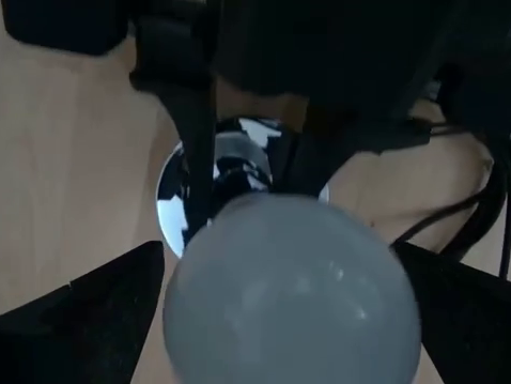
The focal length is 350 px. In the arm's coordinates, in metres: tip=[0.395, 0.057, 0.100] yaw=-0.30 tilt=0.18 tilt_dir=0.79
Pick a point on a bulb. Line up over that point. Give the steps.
Bulb: pixel (290, 289)
Going straight down, the gripper lands at: (277, 253)
Gap right in the image ≈ -0.003 m
Gap up in the image ≈ 0.006 m, after correcting for the viewing angle (in raw pixels, the point is below the landing spot)
Image right, in the arm's axes = (cos(yaw), sin(yaw)) = (cos(-0.30), sin(-0.30)) = (0.955, -0.296)
Image up, in the arm's axes = (-sin(yaw), cos(yaw)) = (0.296, 0.955)
Move = gap right × image right + gap up × image up = -0.003 × (0.955, -0.296) + 0.006 × (0.296, 0.955) = (-0.001, 0.007) m
Target = tip + move = (0.395, 0.057) + (-0.001, 0.007) = (0.394, 0.064) m
Distance to move = √((-0.001)² + 0.007²) = 0.007 m
Lined up before the move (within 0.02 m)? 0.007 < 0.02, so yes
